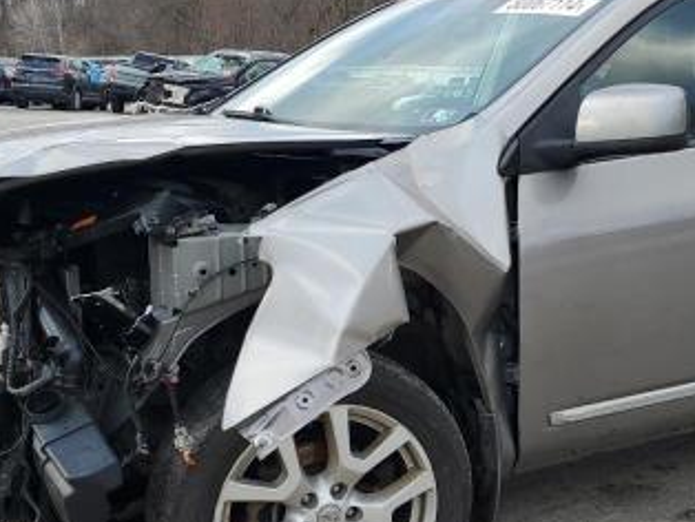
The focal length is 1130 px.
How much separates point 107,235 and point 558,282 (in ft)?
3.93

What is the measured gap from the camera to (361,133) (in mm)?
3233

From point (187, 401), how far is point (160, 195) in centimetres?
53

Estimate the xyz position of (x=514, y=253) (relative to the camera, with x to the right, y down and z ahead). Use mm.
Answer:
(440, -21, 2953)

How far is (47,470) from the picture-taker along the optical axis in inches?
106

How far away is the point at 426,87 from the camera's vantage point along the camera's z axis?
11.6 ft

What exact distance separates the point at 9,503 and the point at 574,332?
5.04 feet

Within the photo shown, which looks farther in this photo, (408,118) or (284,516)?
(408,118)

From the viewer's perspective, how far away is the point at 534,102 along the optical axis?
10.0 ft

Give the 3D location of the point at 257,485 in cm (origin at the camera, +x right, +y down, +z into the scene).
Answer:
(-22, 54, 272)

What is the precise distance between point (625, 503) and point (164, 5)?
66.2m

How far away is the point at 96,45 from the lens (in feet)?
251

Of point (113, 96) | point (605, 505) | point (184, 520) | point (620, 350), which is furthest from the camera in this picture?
point (113, 96)

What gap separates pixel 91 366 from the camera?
115 inches

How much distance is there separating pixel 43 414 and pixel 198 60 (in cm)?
3392

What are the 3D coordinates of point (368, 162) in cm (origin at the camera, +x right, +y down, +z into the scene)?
(6, -26, 301)

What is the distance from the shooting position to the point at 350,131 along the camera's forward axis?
3317 millimetres

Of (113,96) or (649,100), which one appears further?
(113,96)

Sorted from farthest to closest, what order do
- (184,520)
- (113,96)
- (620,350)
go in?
(113,96)
(620,350)
(184,520)

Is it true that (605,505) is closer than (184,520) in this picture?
No

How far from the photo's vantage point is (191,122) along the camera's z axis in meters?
3.65

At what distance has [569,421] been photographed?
315 cm

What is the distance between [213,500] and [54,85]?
109 feet
